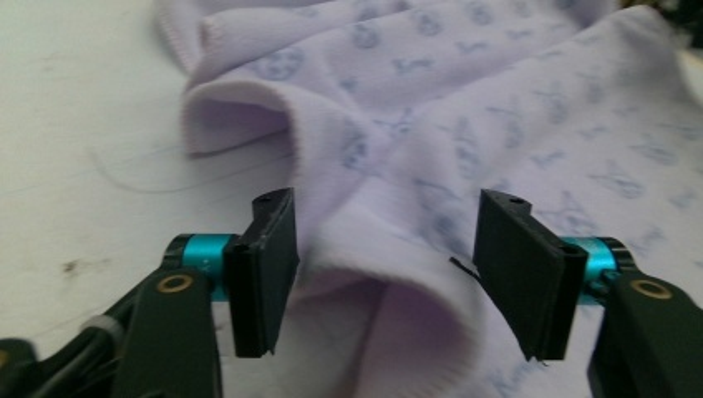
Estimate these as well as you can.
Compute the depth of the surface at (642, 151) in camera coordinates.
230 millimetres

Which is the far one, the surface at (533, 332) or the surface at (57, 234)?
the surface at (57, 234)

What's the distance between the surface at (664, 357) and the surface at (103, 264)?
144 millimetres

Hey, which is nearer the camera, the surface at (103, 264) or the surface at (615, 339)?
the surface at (615, 339)

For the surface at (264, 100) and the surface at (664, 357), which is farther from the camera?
the surface at (264, 100)

